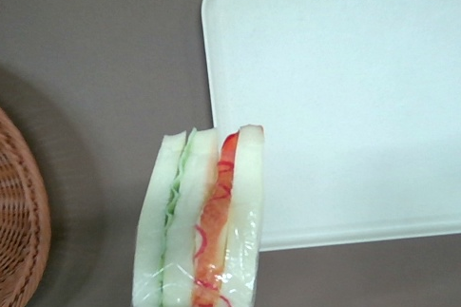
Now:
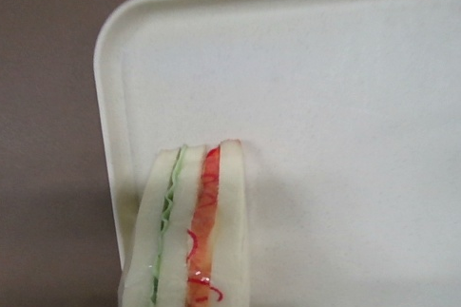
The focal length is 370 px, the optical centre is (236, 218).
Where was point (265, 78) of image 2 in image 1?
[296, 18]
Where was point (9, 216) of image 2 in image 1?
[138, 110]
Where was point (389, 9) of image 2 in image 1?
out of view
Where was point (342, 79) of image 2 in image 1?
[339, 18]
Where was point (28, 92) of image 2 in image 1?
[153, 30]
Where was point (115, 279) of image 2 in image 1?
hidden
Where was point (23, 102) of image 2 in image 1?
[150, 36]
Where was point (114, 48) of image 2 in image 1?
[209, 2]
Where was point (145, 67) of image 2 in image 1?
[227, 13]
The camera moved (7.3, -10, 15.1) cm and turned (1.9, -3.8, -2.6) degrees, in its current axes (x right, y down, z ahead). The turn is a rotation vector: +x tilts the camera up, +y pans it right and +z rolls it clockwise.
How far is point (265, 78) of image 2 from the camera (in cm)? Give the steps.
Same point in image 1: (296, 18)
Lens distortion: small
With the camera's turn undone = (296, 18) rotated by (-1.9, 3.8, 2.6) degrees = (329, 34)
Shift in x = 329 - 265 = 64 px
Pixels from centre = 329 - 236 = 93 px
Depth = (focal length * move right - pixels from centre * move ahead) / shift = (370 * 7.3 - 93 * 15.1) / 64 = (2701 - 1404.3) / 64 = 1296.7 / 64 = 20.3 cm
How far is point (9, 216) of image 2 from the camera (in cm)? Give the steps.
Same point in image 1: (138, 110)
Lens distortion: small
With the camera's turn undone = (138, 110) rotated by (-1.9, 3.8, 2.6) degrees = (169, 121)
Shift in x = 169 - 9 = 160 px
Pixels from centre = 169 - 236 = -67 px
Depth = (focal length * move right - pixels from centre * move ahead) / shift = (370 * 7.3 - (-67) * 15.1) / 160 = (2701 - (-1011.7)) / 160 = 3712.7 / 160 = 23.2 cm
